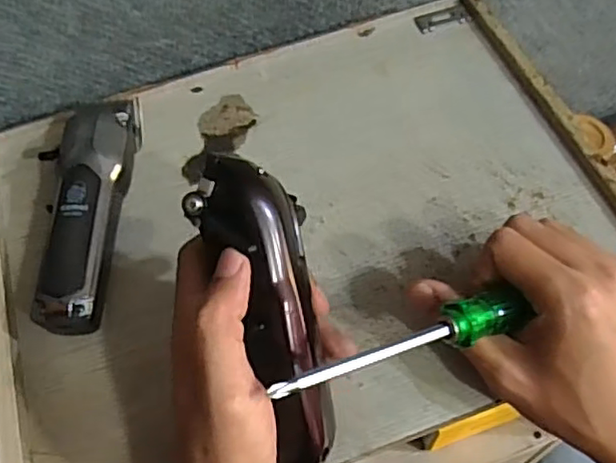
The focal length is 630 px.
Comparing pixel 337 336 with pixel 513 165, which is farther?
pixel 513 165

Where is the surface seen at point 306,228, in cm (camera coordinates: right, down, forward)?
(-0.1, -0.2, 41.1)

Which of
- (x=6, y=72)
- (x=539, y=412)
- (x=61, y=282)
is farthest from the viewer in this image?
(x=6, y=72)

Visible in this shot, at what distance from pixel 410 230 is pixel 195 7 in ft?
0.784

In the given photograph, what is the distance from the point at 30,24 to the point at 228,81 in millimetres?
142

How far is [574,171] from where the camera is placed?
0.416 meters

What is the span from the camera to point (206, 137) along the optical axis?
456 mm

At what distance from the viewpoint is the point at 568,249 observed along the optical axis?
32.7 centimetres

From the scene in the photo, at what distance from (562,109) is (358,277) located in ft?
0.610

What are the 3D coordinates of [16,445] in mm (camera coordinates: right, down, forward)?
(-158, 116, 342)

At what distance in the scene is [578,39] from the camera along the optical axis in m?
0.677

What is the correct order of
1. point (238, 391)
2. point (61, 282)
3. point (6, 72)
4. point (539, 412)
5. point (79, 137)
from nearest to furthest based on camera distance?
point (238, 391), point (539, 412), point (61, 282), point (79, 137), point (6, 72)

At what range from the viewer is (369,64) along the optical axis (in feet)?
1.568

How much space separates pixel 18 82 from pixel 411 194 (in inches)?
12.10

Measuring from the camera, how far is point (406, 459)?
0.585 meters

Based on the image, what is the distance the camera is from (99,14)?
45.7 cm

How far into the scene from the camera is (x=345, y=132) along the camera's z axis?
0.449m

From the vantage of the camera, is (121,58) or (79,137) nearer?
(79,137)

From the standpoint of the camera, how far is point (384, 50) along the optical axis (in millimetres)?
482

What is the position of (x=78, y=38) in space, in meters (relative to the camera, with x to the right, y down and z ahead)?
(-0.169, -0.142, 0.464)

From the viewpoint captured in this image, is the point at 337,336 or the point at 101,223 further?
the point at 101,223

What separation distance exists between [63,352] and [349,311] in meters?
0.176

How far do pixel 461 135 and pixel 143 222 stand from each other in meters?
0.225
